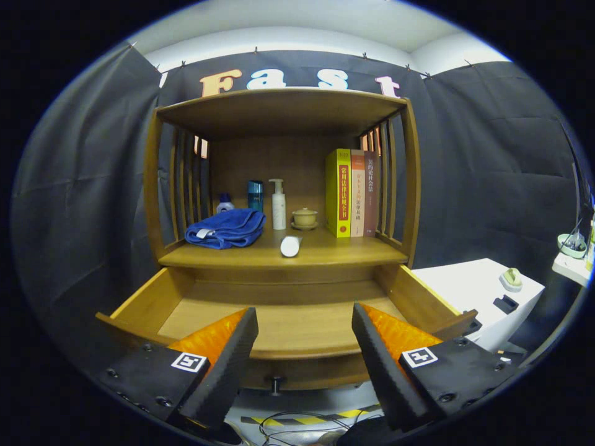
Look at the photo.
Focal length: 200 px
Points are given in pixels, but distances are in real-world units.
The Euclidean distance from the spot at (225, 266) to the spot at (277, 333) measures 17.5 cm.
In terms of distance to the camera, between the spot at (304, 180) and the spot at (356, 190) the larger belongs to the spot at (304, 180).
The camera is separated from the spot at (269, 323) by 35.1 cm.
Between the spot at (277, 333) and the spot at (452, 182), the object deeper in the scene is the spot at (452, 182).
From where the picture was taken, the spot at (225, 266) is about 35.8 cm away.
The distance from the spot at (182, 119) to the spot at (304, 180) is 44.6 cm.
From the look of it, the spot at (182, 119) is 37.1 cm from the camera.
